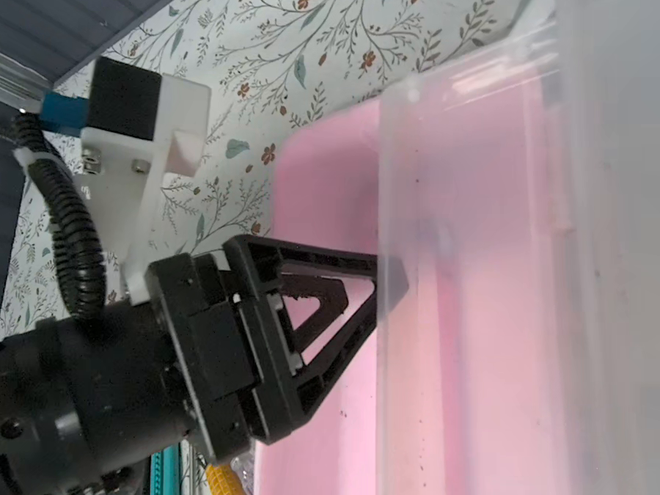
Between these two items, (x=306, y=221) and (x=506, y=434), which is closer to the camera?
(x=506, y=434)

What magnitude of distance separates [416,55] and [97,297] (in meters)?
0.265

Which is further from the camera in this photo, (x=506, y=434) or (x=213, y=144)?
(x=213, y=144)

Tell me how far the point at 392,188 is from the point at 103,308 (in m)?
0.123

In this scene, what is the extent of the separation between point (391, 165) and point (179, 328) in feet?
0.364

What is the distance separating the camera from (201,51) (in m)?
0.524

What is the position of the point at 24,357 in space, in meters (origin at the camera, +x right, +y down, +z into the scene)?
(-0.101, 0.034, 0.163)

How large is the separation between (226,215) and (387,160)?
24.6 centimetres

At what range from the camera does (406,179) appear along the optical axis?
21.7 cm

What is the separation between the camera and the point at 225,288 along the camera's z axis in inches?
6.94

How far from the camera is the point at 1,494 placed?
0.150 metres

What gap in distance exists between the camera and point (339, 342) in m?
0.190

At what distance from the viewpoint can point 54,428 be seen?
15.6 cm

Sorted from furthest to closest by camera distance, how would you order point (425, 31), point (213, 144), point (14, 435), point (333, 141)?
point (213, 144)
point (425, 31)
point (333, 141)
point (14, 435)

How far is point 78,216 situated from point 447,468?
21.1 cm

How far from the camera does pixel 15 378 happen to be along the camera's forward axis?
157mm

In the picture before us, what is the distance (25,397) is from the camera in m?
0.156

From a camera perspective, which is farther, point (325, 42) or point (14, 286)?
point (14, 286)

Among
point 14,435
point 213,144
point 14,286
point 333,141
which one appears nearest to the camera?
point 14,435

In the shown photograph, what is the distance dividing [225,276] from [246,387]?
0.125ft

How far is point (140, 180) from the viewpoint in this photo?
0.206 meters

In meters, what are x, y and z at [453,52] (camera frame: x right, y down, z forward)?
(0.081, -0.120, 0.331)

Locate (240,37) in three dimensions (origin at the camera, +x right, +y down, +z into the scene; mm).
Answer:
(-87, -189, 486)
